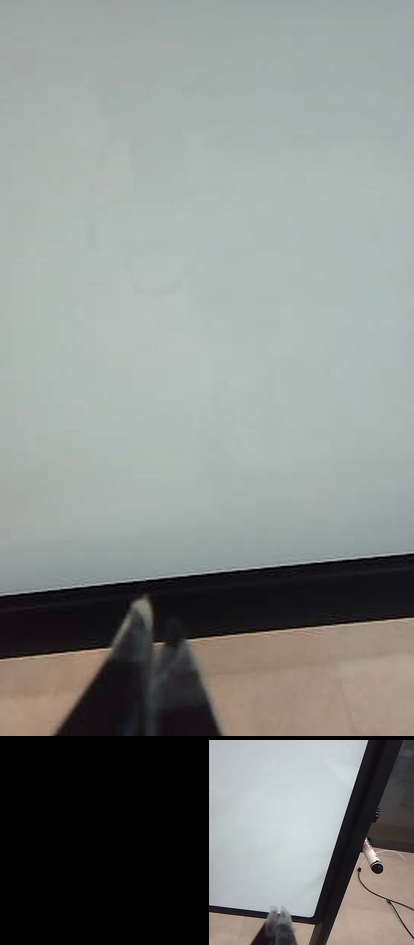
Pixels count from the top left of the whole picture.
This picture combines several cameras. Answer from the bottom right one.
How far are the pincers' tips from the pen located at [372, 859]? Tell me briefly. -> About 8.9 inches from the pen located at [372, 859].
